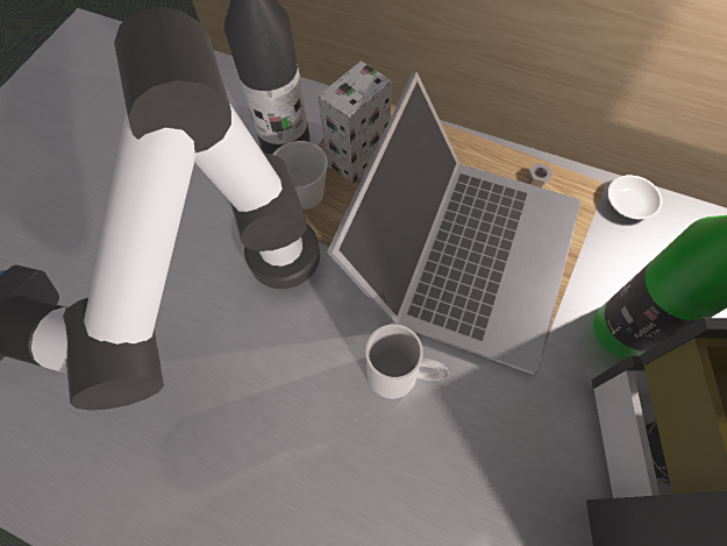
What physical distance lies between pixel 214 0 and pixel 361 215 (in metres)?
1.04

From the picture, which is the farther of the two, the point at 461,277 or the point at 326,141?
the point at 326,141

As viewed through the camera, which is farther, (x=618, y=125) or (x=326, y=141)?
(x=618, y=125)

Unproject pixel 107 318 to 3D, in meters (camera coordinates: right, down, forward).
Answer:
(-0.241, 0.043, 0.474)

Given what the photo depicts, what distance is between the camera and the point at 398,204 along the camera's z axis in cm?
69.3

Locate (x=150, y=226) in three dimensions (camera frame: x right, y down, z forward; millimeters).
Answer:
(-193, -42, 456)

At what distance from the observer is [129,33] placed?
0.42m

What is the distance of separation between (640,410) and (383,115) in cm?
52.4

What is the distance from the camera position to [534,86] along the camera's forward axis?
1.16m

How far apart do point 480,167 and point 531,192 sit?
0.09 meters

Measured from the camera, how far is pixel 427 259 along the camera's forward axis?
2.500ft

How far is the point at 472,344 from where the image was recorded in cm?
70.4

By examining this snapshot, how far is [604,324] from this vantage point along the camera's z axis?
0.69m

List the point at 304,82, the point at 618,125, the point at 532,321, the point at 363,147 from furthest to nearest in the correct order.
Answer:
the point at 618,125
the point at 304,82
the point at 363,147
the point at 532,321

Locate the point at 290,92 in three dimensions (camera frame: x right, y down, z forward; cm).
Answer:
(-10.8, -26.6, 74.6)

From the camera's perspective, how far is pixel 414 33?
1.17 metres

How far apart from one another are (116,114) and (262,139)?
0.30 m

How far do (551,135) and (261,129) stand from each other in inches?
30.98

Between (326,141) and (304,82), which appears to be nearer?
(326,141)

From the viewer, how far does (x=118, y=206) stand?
449mm

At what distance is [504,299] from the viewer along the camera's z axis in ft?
2.40

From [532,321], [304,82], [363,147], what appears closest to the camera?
[532,321]

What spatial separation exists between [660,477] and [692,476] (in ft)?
0.53
